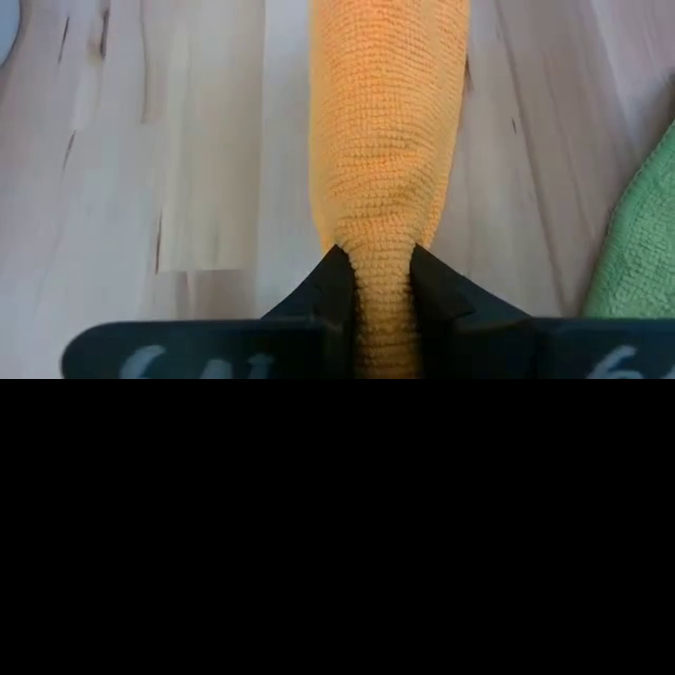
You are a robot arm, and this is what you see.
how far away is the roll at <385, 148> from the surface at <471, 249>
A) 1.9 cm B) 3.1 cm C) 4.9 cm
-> C) 4.9 cm
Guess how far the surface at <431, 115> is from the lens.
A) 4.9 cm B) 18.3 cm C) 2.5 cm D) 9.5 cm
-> D) 9.5 cm
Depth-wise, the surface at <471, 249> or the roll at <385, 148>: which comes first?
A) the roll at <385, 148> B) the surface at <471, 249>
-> A) the roll at <385, 148>
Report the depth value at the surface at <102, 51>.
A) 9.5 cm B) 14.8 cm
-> B) 14.8 cm
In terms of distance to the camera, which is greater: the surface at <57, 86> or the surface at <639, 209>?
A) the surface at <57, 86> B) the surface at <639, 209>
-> A) the surface at <57, 86>
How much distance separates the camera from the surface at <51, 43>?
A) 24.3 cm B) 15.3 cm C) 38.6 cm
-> B) 15.3 cm
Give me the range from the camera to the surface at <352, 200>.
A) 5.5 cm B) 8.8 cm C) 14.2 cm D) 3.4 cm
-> B) 8.8 cm
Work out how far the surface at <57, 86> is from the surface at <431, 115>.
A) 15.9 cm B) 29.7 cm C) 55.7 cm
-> A) 15.9 cm
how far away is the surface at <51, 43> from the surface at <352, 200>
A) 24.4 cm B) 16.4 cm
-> B) 16.4 cm
